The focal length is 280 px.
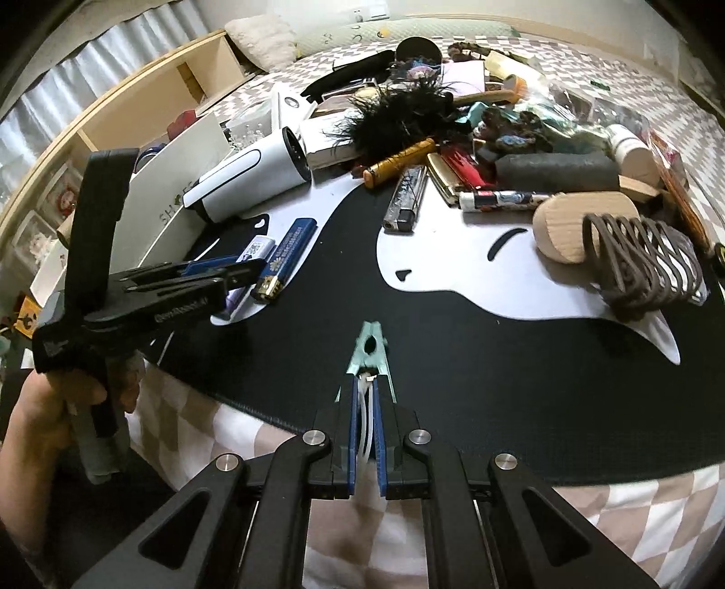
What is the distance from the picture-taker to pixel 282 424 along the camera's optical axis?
146 mm

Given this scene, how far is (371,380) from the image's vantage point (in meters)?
0.13

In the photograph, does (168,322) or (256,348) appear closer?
(168,322)

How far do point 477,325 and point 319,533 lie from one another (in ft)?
0.47

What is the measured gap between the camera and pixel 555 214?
13.3 centimetres

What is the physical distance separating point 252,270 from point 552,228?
206 millimetres

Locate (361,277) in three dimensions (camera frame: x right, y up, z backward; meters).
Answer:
(-0.002, 0.023, -0.187)

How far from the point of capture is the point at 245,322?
0.19m

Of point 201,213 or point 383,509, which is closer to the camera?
point 383,509

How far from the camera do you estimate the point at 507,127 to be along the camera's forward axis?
173mm

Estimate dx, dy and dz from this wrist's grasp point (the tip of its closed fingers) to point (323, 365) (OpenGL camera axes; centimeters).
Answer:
(-2.5, 0.5, -3.1)

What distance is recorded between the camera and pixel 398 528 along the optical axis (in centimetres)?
10.3

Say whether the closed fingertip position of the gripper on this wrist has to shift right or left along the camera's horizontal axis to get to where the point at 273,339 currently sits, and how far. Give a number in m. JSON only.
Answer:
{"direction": "left", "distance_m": 0.062}

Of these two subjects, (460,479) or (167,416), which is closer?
(460,479)

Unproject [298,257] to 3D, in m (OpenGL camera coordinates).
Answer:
(-0.052, 0.042, -0.211)

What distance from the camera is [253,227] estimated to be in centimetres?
25.9

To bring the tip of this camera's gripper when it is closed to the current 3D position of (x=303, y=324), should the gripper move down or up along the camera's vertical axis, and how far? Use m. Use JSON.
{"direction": "up", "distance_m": 0.028}

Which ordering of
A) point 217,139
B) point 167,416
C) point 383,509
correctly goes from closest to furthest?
point 383,509, point 167,416, point 217,139

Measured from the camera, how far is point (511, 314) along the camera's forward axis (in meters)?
0.15

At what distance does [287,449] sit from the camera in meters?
0.07

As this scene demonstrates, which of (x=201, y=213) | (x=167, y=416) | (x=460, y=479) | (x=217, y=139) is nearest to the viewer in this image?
(x=460, y=479)

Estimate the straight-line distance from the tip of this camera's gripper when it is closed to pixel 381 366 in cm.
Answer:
1.4

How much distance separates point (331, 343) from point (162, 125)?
4.038ft

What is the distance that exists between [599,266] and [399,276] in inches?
5.21

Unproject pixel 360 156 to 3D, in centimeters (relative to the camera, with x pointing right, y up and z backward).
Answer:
(-0.4, 15.6, -25.1)

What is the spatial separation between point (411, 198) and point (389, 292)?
84 millimetres

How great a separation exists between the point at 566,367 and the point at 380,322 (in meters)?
0.11
